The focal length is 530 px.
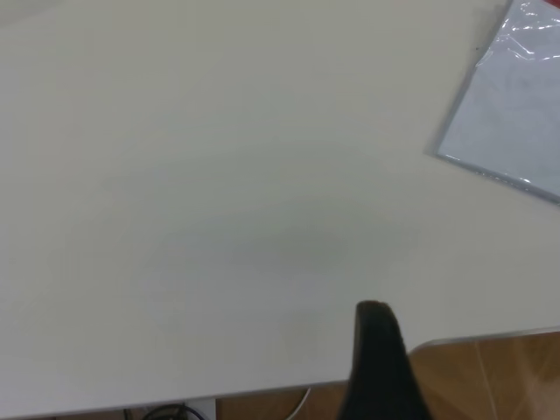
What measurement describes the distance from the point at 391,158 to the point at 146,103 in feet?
0.868

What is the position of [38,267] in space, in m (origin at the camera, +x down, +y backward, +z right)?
(0.047, -0.496, -0.226)

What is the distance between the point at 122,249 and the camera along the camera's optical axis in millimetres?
500

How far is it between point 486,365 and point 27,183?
3.429 ft

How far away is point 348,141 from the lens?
0.545 metres

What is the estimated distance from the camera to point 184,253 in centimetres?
49.7

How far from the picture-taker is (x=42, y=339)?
46.7 cm

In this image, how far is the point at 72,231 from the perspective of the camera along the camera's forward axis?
0.511m

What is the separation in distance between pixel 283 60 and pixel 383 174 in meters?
0.177

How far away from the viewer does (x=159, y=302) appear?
18.78 inches

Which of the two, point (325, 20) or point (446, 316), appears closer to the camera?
point (446, 316)

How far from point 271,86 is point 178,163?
0.437 feet

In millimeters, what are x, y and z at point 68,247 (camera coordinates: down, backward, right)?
(29, -504, -203)

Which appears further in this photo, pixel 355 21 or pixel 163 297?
pixel 355 21

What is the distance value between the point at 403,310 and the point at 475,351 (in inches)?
33.87

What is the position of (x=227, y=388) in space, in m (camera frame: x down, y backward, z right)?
(0.142, -0.443, -0.048)

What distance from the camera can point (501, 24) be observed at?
0.596 meters

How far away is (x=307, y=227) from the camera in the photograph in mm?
505

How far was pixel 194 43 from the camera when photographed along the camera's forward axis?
1.999 feet

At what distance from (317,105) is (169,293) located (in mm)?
247

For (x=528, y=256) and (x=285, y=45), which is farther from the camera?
(x=285, y=45)
